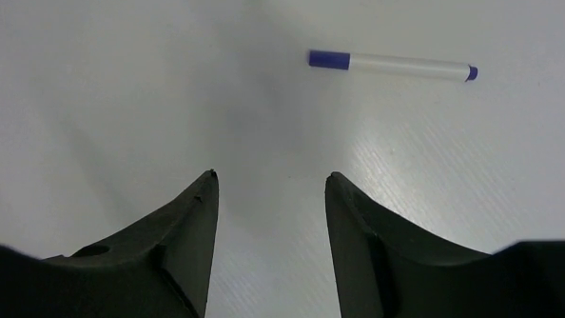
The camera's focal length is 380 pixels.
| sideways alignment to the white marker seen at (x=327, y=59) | Right 4.1 cm |
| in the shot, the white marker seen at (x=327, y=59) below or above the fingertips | Above |
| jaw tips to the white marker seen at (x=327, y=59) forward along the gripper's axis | 14.3 cm |
